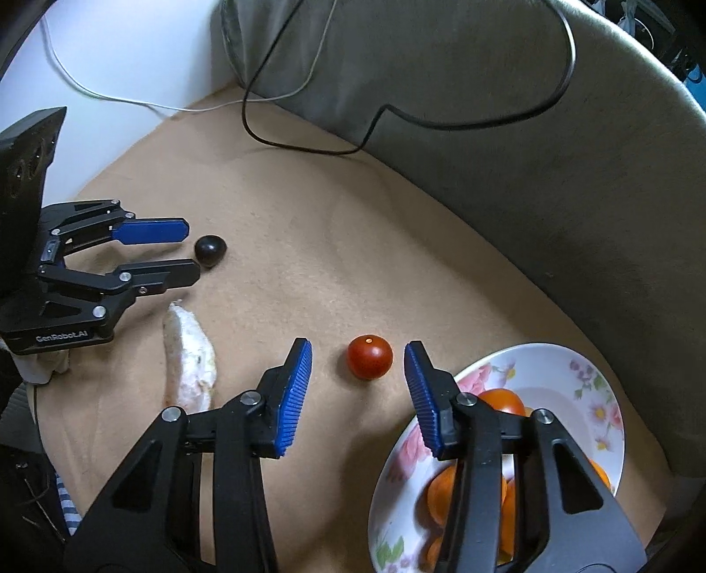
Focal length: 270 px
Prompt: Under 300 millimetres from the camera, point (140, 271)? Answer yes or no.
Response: Yes

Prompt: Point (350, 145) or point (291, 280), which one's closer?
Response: point (291, 280)

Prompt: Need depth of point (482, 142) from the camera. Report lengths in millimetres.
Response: 146

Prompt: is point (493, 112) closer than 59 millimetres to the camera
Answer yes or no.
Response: No

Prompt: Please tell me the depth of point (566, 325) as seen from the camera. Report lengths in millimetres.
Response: 163

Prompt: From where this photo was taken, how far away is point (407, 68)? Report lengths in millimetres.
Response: 144

